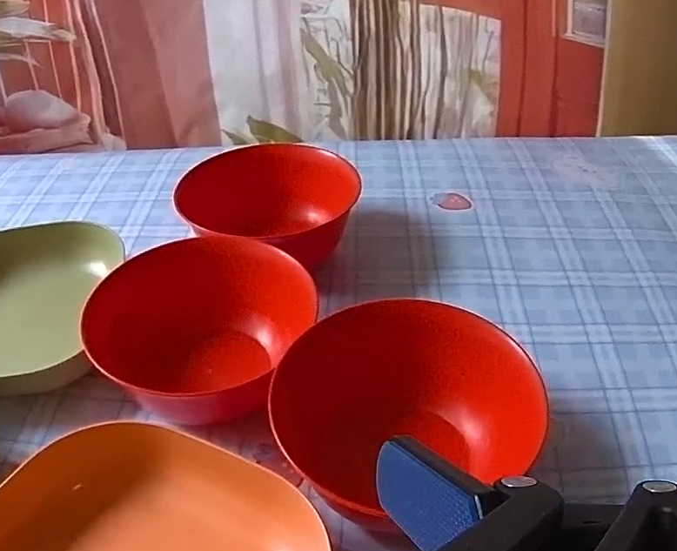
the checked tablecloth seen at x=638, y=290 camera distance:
0.41 metres
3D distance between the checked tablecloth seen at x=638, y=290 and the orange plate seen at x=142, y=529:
0.34 metres
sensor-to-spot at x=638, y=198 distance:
0.50 metres
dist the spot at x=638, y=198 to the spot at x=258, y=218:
0.31 metres
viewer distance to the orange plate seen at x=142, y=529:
0.27 metres
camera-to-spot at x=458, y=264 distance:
0.43 metres
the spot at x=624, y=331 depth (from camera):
0.38 metres
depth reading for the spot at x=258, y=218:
0.46 metres
